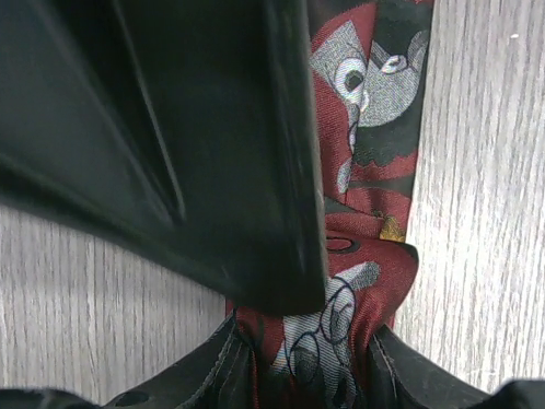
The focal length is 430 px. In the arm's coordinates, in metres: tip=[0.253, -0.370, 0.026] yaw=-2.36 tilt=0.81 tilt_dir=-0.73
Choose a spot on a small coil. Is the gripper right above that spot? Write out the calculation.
Small coil: at (314, 361)
Going straight down, the gripper lands at: (307, 317)
Offset right in the image: about 0.004 m
Offset up in the image: about -0.006 m
Image right, in the arm's axes = (cos(yaw), sin(yaw)) = (cos(-2.36), sin(-2.36)) = (-0.710, -0.704)
Image up, in the arm's axes = (-sin(yaw), cos(yaw)) = (0.704, -0.710)
Move = offset right * image right + offset up * image up = 0.004 * (-0.710, -0.704) + (-0.006) * (0.704, -0.710) = (-0.007, 0.001) m
Goal = tip + move = (0.253, -0.370) + (-0.007, 0.001) = (0.246, -0.369) m
Distance to move = sqrt((-0.007)^2 + 0.001^2) = 0.007 m
Lined up (within 0.02 m)? 0.007 < 0.02, so yes
